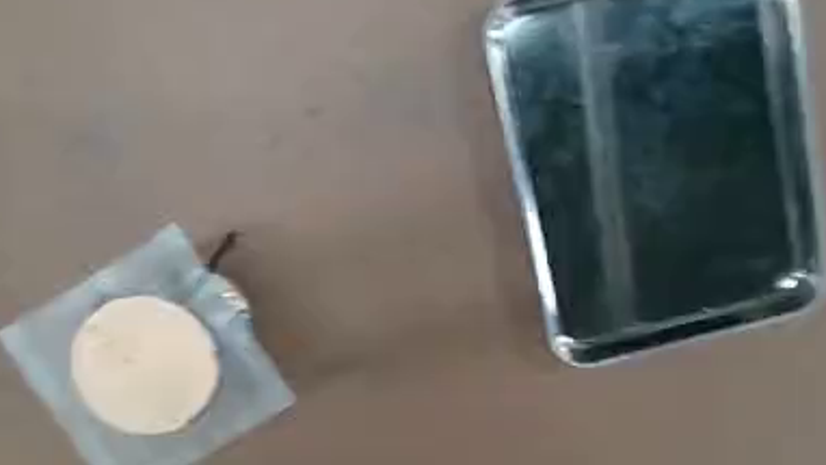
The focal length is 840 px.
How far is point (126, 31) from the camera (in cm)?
55.6
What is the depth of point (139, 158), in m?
0.575
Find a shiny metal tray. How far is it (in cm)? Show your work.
Position in the image: (651, 81)
Edge pixels: (514, 184), (808, 119)
Size in the image = sqrt((808 - 514)^2 + (184 - 119)^2) = 301 px
Real size: about 20.7 cm
Distance from the camera = focal length * real size / size in the image = 840 * 20.7 / 301 = 57.8 cm
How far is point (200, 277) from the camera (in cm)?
46.9
